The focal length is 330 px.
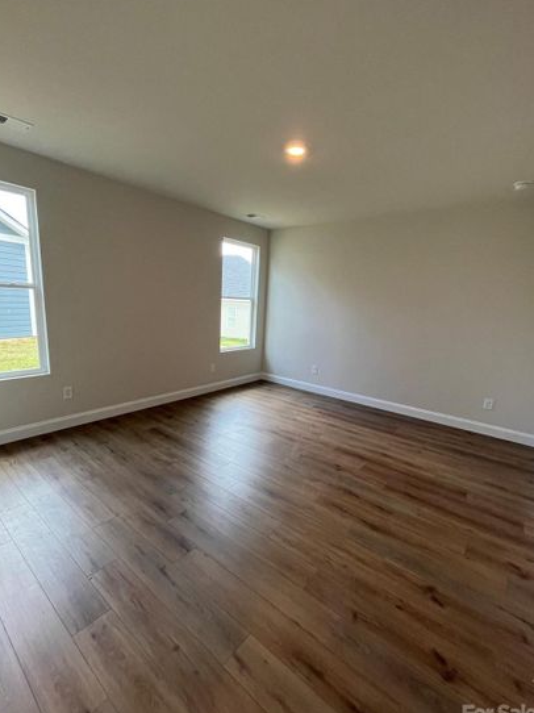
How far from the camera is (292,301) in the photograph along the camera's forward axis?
17.0 ft

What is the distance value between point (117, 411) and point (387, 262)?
372 cm

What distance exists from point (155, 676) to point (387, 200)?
161 inches

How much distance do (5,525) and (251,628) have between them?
1591 mm

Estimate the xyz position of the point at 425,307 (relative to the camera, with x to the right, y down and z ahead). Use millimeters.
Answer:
(1891, -582, 4002)

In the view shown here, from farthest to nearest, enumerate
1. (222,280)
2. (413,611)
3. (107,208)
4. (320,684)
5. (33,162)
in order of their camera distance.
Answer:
(222,280)
(107,208)
(33,162)
(413,611)
(320,684)

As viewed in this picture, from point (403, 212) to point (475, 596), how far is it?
3.80m

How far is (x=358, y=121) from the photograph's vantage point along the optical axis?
2073 mm

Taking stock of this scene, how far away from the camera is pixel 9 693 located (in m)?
1.12

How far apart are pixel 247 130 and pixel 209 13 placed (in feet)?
2.95

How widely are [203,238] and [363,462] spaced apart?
330 cm

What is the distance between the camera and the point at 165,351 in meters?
4.12

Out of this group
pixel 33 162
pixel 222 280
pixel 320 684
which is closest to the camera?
pixel 320 684

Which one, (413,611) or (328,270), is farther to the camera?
(328,270)

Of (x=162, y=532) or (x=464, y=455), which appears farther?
(x=464, y=455)

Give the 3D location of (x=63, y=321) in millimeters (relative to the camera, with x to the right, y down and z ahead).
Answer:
(-1960, -330, 3158)

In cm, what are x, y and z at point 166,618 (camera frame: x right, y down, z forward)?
(-45, 116, 143)

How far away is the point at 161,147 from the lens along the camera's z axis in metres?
2.59

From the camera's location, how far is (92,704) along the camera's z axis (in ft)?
3.63

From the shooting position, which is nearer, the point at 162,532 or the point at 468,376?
the point at 162,532

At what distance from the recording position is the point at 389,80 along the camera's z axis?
170cm

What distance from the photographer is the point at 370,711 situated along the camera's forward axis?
1148 mm

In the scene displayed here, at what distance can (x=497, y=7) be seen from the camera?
1.28m
